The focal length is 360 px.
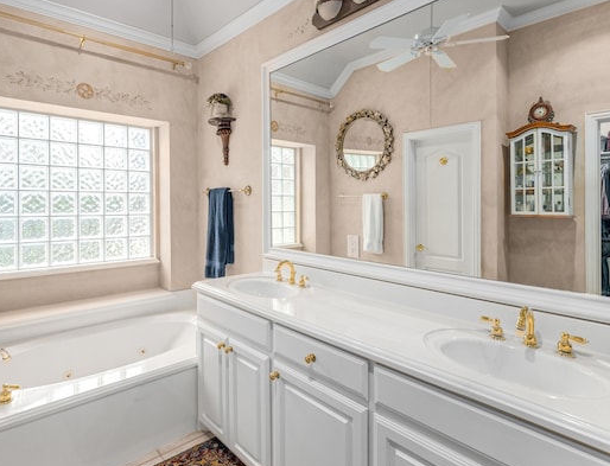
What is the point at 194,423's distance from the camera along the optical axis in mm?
2233

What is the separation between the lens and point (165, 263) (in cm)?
320

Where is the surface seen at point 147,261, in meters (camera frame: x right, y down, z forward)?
(-1.41, 0.25, 3.19)

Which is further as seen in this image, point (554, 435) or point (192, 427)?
point (192, 427)

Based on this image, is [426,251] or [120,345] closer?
[426,251]

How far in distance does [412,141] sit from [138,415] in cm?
205

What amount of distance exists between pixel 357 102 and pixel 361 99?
0.03 meters

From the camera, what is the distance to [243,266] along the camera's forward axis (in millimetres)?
2800

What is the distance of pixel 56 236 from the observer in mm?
2739

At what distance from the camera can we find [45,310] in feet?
8.50

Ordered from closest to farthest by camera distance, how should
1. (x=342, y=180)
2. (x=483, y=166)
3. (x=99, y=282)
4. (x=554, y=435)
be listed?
(x=554, y=435) < (x=483, y=166) < (x=342, y=180) < (x=99, y=282)

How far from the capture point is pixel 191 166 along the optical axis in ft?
10.4

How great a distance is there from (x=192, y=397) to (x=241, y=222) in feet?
4.03

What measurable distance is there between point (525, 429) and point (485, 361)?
1.36ft

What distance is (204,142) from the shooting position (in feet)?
10.2

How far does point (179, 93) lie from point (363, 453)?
9.61 ft

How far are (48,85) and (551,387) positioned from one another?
321 cm

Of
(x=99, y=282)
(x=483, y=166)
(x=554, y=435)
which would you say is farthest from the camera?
(x=99, y=282)

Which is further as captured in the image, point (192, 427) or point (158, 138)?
point (158, 138)

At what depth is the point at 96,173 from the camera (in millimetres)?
2925

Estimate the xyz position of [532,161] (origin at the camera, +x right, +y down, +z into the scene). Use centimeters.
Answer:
(83, -27, 139)

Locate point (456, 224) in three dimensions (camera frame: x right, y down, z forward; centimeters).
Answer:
(63, -4, 160)

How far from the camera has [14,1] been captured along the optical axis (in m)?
2.21
